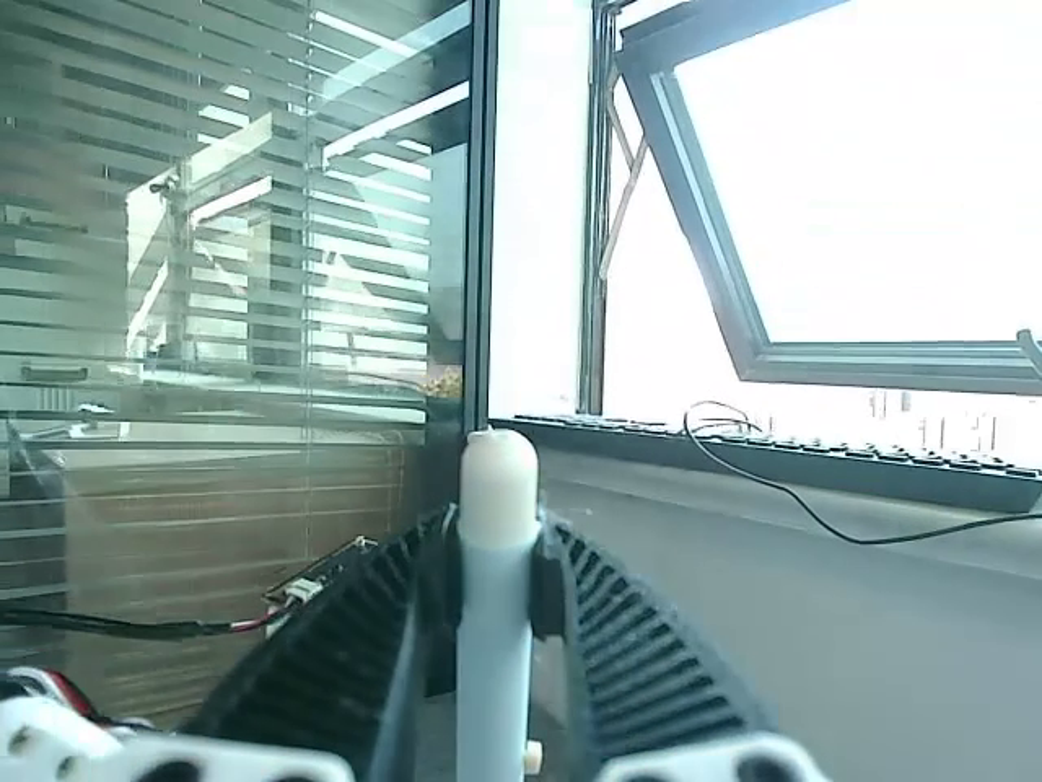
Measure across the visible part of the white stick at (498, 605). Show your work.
Physical span ≈ 1.1 cm
Edge pixels: (463, 605), (528, 606)
Apparent span = sqrt((528 - 463)^2 + (606 - 605)^2) = 65 px
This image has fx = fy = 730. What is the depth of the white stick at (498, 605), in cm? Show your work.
Distance = focal length * physical span / apparent span = 730 * 1.1 / 65 = 12.4 cm
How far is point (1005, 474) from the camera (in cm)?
40.7
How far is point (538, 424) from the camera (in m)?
0.68
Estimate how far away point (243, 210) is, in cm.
71.0
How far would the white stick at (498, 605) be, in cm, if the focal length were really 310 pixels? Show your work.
Distance = focal length * physical span / apparent span = 310 * 1.1 / 65 = 5.2 cm
